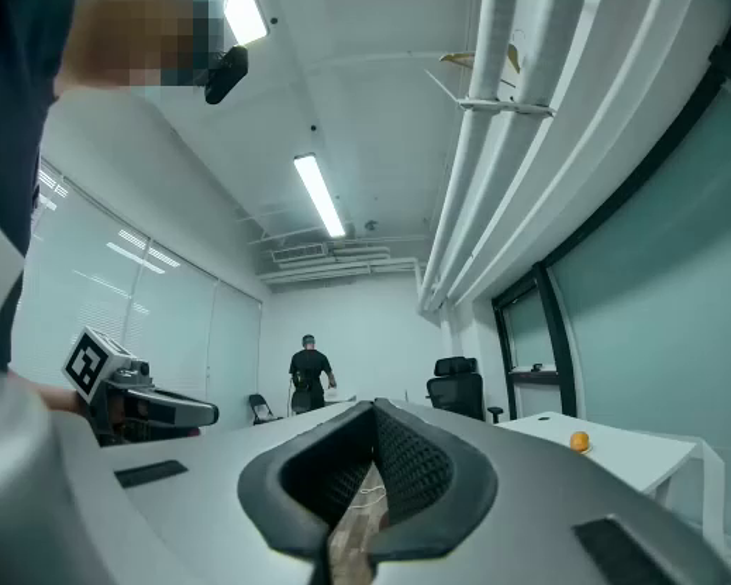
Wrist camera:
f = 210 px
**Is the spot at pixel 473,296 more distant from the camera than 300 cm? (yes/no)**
no

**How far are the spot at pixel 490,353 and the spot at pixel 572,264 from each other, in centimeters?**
They're about 137.2 cm apart.

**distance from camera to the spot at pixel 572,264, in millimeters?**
The depth is 1118 mm.

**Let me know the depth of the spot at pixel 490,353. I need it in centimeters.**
I'd say 215.0 cm.

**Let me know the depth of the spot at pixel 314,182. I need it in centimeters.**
It's about 194.7 cm away.

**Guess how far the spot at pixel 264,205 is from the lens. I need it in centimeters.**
I'd estimate 294.3 cm.

